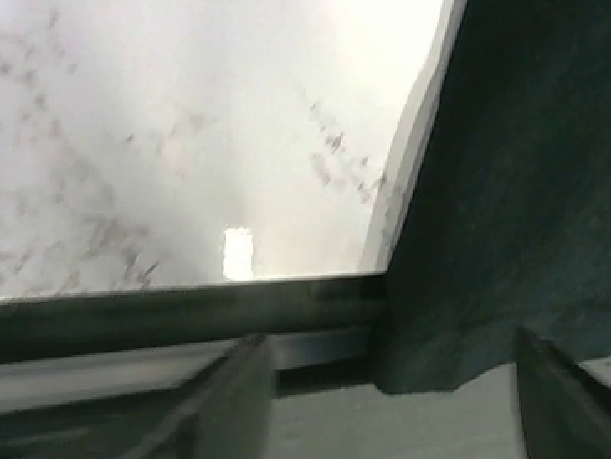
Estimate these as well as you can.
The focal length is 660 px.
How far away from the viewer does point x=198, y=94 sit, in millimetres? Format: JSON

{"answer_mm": 108}

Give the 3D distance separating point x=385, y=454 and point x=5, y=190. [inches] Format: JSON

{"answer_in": 4.9}

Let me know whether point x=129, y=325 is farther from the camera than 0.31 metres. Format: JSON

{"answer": false}

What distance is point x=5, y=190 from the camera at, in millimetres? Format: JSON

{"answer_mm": 109}

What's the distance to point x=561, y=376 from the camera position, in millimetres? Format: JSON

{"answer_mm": 107}

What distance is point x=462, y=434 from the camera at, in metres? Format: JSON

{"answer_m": 0.193}

